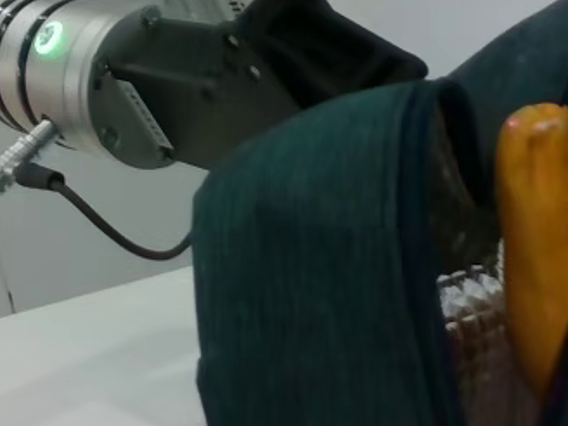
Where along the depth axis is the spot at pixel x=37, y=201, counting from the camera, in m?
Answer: 1.451
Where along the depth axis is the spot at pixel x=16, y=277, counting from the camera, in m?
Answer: 1.465
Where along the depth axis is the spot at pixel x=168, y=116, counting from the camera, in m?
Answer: 0.336
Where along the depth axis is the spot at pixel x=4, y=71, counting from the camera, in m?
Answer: 0.373
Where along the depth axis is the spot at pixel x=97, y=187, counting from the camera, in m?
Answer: 1.481
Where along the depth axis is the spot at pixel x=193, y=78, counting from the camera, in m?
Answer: 0.311
